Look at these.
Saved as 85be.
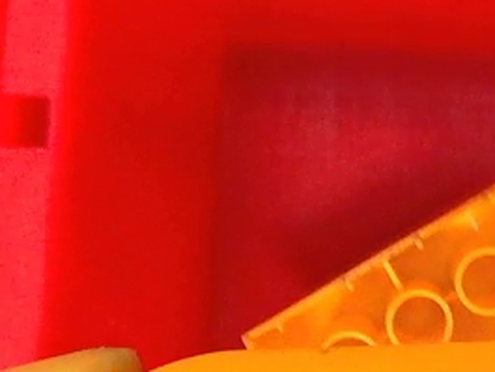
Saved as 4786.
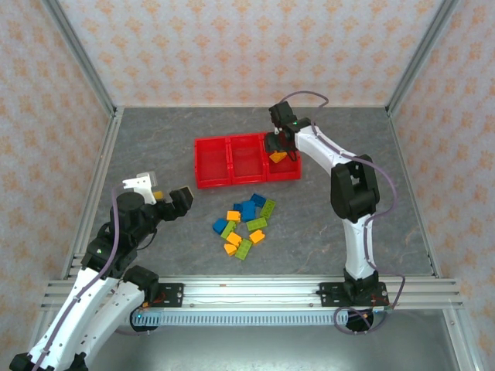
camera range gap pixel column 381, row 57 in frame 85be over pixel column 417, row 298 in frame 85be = 0.023 metres
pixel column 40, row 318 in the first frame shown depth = 0.102 metres
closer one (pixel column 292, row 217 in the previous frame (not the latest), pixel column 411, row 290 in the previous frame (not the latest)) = Pixel column 411, row 290 in the previous frame (not the latest)
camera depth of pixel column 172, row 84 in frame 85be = 0.135 metres
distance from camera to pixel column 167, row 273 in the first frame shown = 0.142 metres
